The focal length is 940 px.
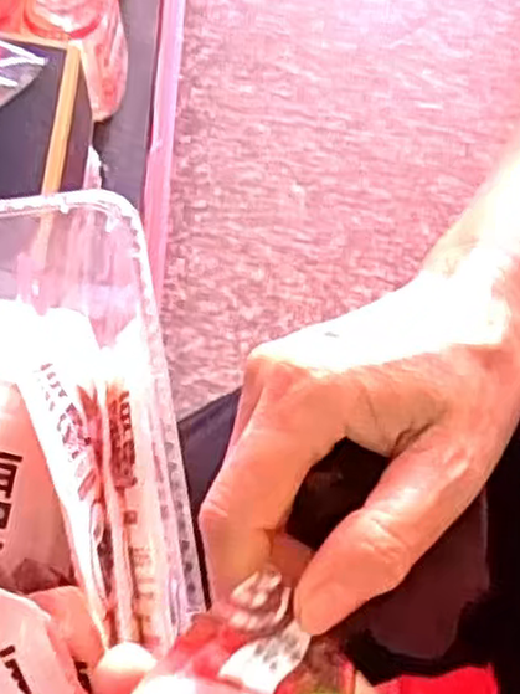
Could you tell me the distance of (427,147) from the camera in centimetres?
109.3

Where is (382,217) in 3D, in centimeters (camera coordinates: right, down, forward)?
(14.2, -15.0, 106.9)

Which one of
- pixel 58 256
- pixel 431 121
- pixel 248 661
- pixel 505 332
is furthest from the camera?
pixel 431 121

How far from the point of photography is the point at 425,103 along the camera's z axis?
110.4cm

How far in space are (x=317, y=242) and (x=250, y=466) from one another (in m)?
0.828

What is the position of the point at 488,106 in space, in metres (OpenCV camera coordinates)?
(0.275, -0.291, 1.109)

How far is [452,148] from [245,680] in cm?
93.4

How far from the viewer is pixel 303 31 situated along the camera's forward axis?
1133 millimetres

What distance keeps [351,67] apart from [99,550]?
0.911 meters

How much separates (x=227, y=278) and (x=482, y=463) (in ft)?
2.619

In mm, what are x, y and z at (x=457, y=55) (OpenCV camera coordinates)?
(245, -363, 1138)

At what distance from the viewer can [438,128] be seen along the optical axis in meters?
1.098

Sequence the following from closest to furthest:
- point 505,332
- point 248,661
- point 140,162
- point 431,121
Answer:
point 248,661, point 505,332, point 140,162, point 431,121

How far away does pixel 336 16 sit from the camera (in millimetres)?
1133

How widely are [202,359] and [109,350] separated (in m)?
0.680

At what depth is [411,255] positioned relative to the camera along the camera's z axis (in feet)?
3.492

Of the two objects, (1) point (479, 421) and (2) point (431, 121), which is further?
(2) point (431, 121)

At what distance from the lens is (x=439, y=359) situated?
26.4 centimetres

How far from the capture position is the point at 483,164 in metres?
1.092

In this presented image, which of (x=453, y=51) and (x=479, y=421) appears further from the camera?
(x=453, y=51)

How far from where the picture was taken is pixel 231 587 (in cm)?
24.8

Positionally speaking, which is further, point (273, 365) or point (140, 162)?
point (140, 162)

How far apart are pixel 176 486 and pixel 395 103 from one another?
34.72 inches
